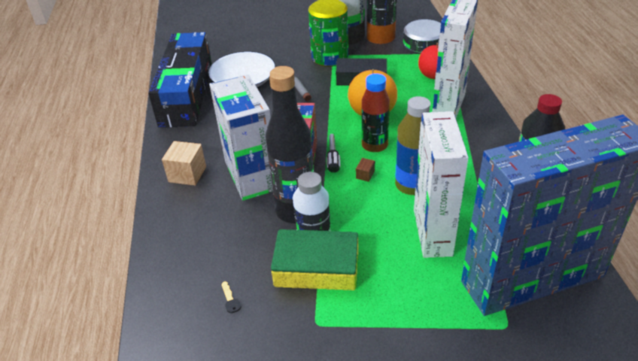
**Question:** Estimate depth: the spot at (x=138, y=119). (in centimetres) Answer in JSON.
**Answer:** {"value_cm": 219.7}

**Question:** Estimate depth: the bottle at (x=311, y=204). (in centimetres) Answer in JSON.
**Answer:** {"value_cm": 76.2}

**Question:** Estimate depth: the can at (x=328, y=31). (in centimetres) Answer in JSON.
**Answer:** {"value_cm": 110.5}

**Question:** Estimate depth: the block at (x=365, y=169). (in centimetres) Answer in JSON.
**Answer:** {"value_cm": 88.8}

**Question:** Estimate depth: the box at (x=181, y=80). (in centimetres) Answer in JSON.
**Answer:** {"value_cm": 101.0}

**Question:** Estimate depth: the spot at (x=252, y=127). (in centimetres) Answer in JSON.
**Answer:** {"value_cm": 80.8}

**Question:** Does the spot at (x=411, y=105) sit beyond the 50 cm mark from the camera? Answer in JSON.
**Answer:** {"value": true}

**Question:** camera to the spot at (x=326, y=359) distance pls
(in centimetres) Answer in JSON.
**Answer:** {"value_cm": 67.8}

